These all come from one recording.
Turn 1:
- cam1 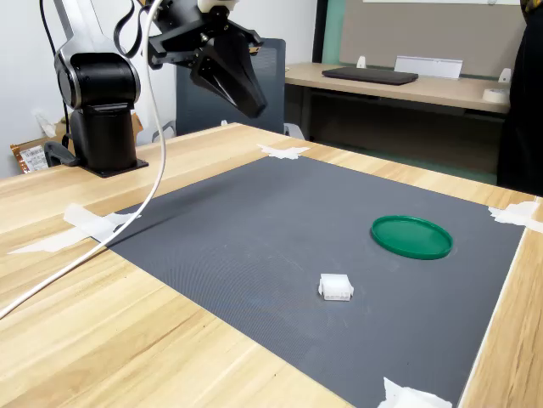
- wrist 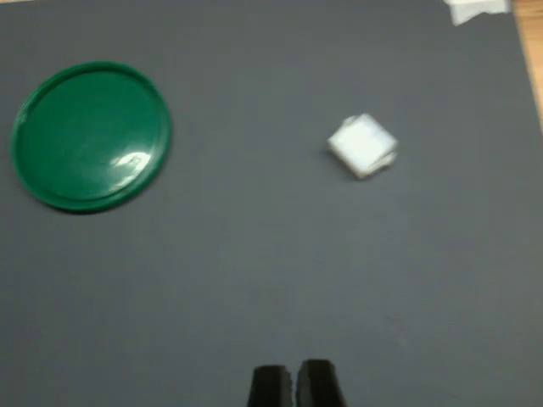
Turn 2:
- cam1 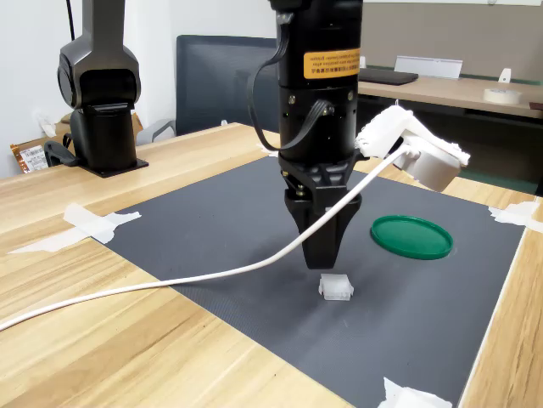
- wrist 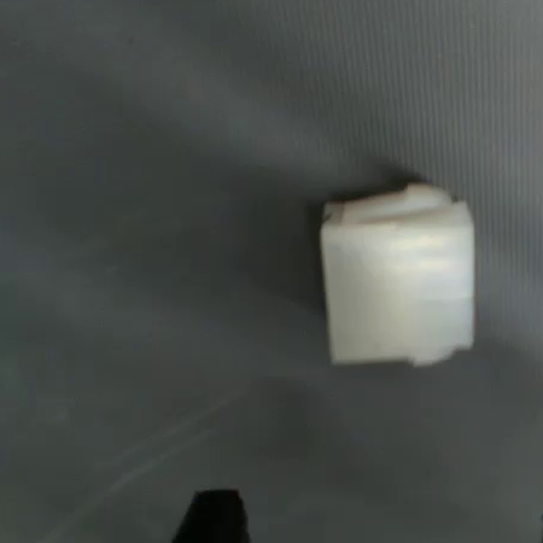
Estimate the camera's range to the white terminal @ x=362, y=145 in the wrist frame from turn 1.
approx. 262 mm
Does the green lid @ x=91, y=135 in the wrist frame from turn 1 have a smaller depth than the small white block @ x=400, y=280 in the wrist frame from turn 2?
nope
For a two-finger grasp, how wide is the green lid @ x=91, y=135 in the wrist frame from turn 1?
approx. 88 mm
